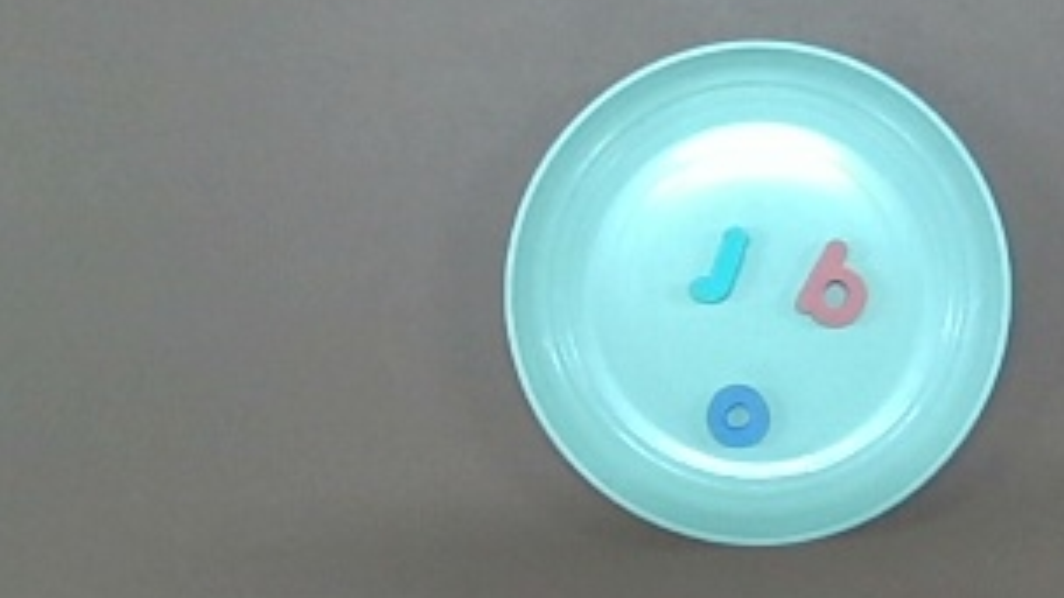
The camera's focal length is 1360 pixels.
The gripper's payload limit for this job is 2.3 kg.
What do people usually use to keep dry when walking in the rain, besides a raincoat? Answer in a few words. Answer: An umbrella
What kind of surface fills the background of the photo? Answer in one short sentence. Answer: The background is a plain grey surface.
Could you tell me the width of the green plate at (908, 403)? Answer: I'd say 19.7 cm.
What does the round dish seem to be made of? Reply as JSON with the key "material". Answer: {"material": "plastic"}
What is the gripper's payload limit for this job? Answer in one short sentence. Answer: The gripper's payload limit is 2.3 kg.
what depth is the green plate at (908, 403) at Answer: Somewhere near 54.9 cm.
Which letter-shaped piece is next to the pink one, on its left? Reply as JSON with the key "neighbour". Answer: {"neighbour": "the cyan J-shaped piece"}
